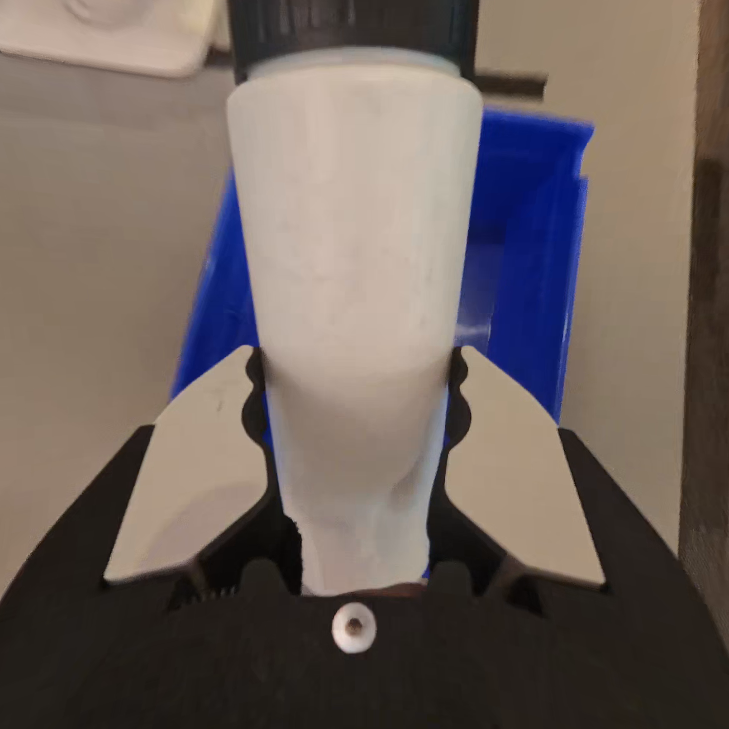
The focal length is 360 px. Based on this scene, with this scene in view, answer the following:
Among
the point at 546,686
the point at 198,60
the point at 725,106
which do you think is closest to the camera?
the point at 546,686

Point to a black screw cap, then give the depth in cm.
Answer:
(352, 7), 7.0 cm

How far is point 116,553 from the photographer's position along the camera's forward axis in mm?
60

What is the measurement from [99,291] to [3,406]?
127 millimetres

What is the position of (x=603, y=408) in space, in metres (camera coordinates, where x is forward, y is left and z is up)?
(0.299, -0.195, -0.036)

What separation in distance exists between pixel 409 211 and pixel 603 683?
0.09 meters

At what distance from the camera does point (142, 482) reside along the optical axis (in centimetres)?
7.3

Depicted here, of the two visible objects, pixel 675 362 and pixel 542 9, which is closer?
pixel 675 362

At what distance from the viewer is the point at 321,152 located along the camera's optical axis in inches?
3.07

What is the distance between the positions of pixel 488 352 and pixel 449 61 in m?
0.25

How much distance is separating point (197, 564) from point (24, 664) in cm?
2.3

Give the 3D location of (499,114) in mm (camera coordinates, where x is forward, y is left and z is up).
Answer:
(228, -82, 152)

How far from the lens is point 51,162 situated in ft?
1.13

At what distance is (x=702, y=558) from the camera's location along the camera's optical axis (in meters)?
0.91

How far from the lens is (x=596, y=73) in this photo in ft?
1.14

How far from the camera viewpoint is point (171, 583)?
56mm

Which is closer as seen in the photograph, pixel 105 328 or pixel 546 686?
pixel 546 686

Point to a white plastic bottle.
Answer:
[354,242]

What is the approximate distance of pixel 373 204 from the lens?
8.2 cm

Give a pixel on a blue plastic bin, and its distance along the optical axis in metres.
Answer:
[531,233], 0.272 metres
